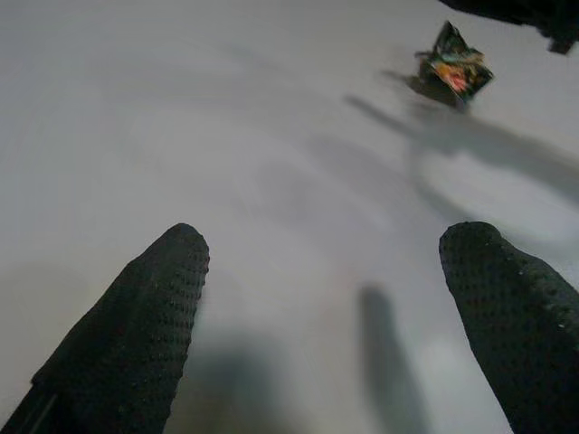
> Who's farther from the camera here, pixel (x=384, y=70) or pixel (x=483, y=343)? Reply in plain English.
Of pixel (x=384, y=70) and pixel (x=483, y=343), the more distant from the viewpoint is pixel (x=384, y=70).
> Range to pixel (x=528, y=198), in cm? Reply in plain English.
In camera coordinates, pixel (x=528, y=198) has a depth of 20.4 cm.
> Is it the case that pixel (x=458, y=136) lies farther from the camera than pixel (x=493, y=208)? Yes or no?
Yes
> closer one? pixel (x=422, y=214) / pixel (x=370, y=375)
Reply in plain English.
Looking at pixel (x=422, y=214) and pixel (x=370, y=375), what sits nearer the lens is pixel (x=370, y=375).
